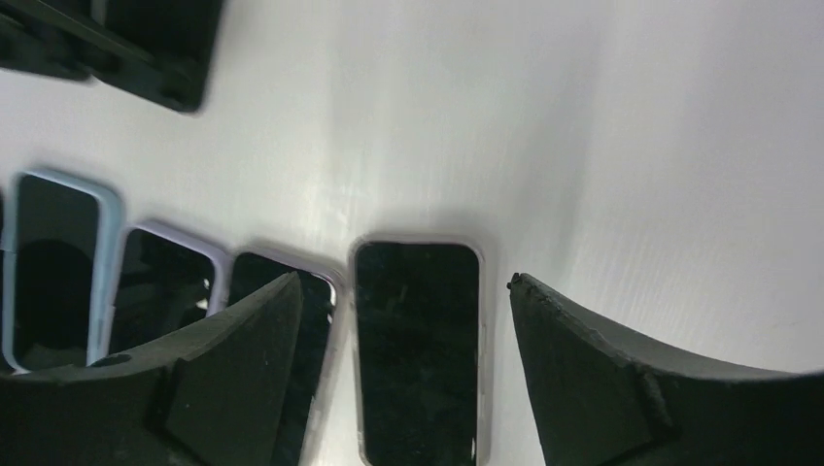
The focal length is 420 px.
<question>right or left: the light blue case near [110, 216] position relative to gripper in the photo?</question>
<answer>left</answer>
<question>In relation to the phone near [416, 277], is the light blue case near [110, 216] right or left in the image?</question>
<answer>left</answer>
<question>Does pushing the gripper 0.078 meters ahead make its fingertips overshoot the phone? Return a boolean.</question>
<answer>True</answer>
